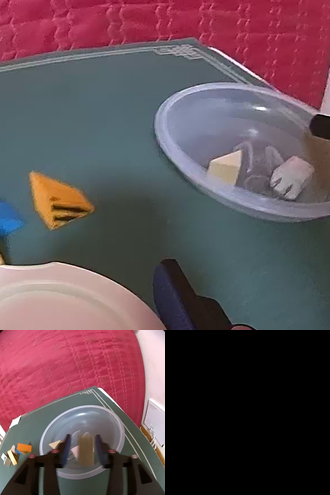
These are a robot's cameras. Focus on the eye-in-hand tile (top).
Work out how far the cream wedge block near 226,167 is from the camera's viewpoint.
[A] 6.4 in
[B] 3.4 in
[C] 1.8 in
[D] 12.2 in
[D]

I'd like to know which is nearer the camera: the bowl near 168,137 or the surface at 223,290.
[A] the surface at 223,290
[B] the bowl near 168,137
[A]

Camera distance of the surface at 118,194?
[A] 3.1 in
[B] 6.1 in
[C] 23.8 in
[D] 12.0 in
[D]

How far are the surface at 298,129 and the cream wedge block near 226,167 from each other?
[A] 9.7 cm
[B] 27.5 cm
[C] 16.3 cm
[C]

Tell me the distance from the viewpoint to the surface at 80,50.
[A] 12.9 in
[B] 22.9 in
[B]

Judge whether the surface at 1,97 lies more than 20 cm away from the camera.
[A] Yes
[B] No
[A]

